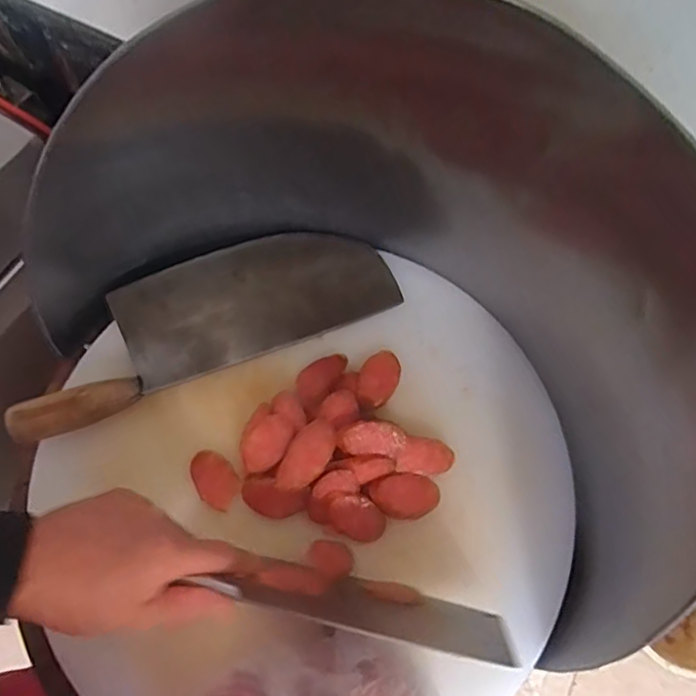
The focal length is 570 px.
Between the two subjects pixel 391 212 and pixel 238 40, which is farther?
pixel 391 212

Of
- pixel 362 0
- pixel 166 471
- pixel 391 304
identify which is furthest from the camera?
pixel 391 304

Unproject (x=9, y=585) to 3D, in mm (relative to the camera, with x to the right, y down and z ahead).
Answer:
(-187, 131, 314)

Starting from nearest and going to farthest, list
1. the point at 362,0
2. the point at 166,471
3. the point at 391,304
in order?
the point at 362,0 → the point at 166,471 → the point at 391,304

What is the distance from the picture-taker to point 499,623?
406 millimetres

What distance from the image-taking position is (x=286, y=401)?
461 mm

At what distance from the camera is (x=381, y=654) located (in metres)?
0.35

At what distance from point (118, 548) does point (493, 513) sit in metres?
0.28

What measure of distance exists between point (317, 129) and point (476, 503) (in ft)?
1.04

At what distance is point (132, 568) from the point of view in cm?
33.4

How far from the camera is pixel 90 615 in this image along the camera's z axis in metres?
0.32

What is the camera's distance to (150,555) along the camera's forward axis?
0.34 metres

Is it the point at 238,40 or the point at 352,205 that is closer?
the point at 238,40

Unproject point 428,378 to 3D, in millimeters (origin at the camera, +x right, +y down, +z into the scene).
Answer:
(71, 26, 498)

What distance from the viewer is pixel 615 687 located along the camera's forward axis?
122.4cm

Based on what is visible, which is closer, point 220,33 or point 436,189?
point 220,33

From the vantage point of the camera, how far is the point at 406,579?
1.430ft

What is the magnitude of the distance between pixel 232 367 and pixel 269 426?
0.205 feet

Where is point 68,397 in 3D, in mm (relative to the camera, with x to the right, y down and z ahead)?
(-218, 38, 443)

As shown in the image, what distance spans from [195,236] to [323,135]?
159 mm

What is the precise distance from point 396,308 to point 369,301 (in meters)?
0.03

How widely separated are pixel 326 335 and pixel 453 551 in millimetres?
205

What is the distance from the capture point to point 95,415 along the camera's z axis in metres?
0.45
